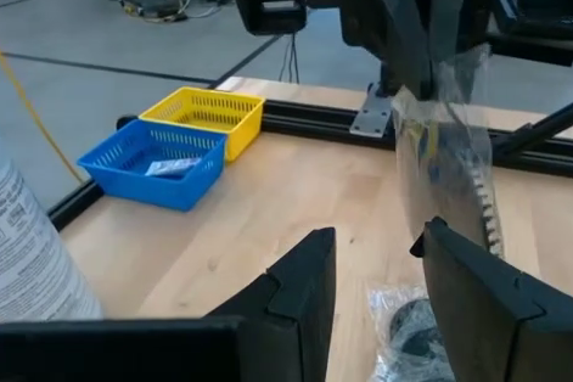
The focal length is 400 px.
Which direction and how far sideways to align the fingertips with the tall white canister, in mm?
Answer:
232 mm left
Where is the tall white canister vertically relative to where my hand is pointing, in the wrist camera image, in mm?
Answer:
109 mm down
What forward advance puts the fingertips level with the tall white canister, in mm?
Answer:
about 127 mm
